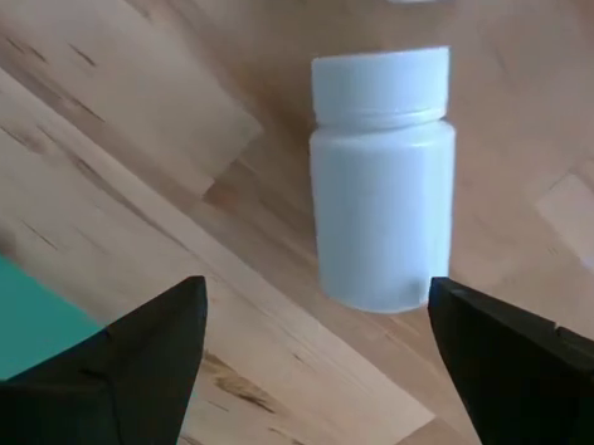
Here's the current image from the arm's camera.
Reaching the bottle at [383, 138] means the fingers travel 13mm to the right, 40mm up and 4mm forward.
The up/down offset of the white cap at [371, 84] from the tool axis, in the gripper frame, is 52mm up.
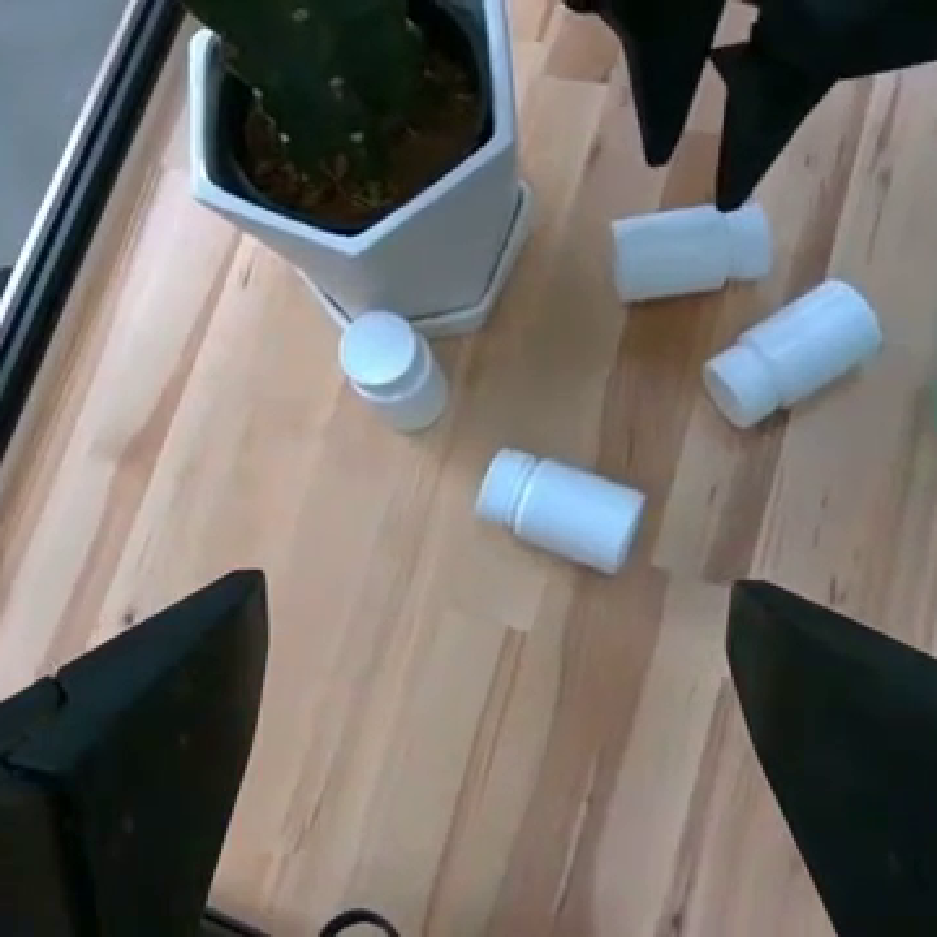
Reaching the cactus means the fingers travel 49mm to the left, 92mm up and 212mm forward.
The up/down offset of the white hexagonal pot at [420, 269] from the tool axis, in the gripper frame, is 15mm up.
